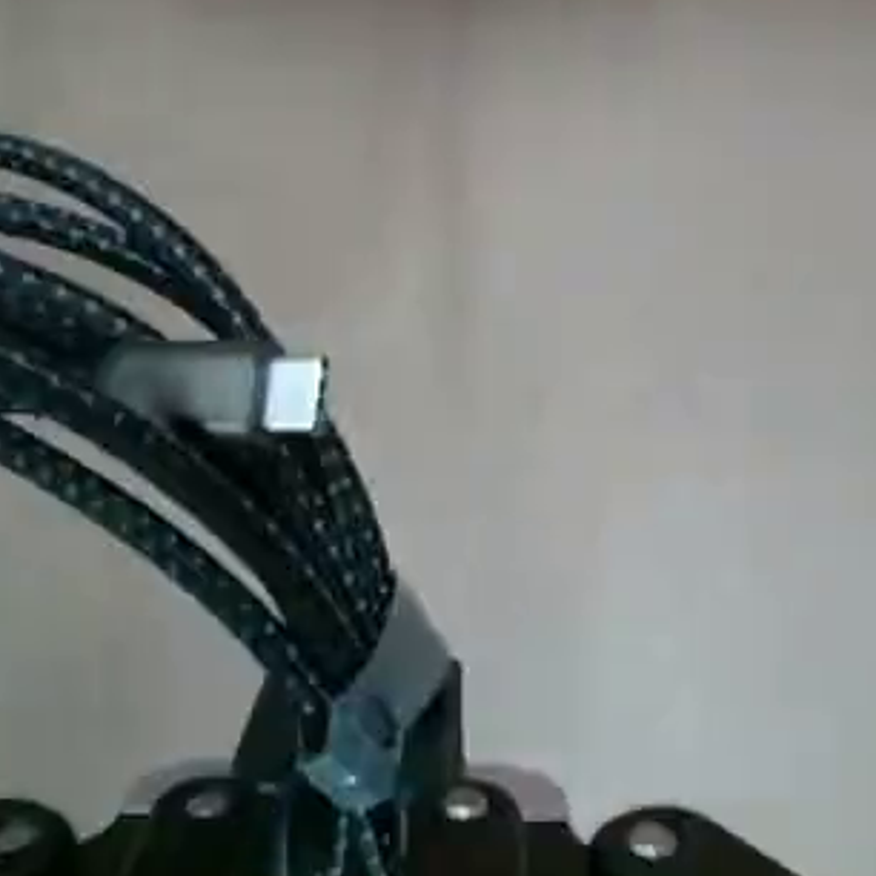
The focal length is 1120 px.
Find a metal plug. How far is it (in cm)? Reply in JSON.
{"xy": [253, 387], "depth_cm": 14.0}
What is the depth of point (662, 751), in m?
0.37
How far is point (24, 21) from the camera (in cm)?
35.1
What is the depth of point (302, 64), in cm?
34.1
